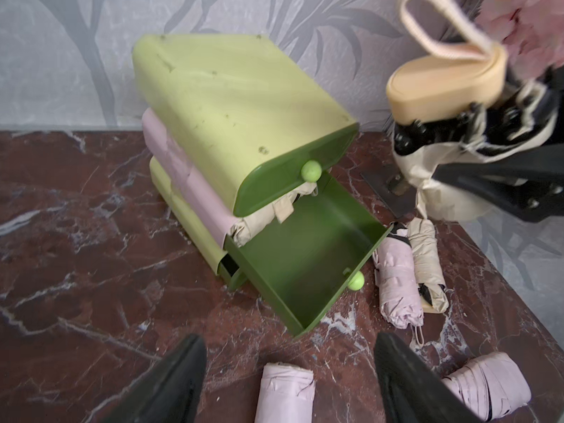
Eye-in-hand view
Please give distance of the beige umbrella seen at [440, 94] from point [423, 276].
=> 0.394 meters
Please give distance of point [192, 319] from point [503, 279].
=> 0.689 meters
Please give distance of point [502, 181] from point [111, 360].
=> 0.411 meters
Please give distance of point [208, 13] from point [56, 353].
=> 0.510 meters
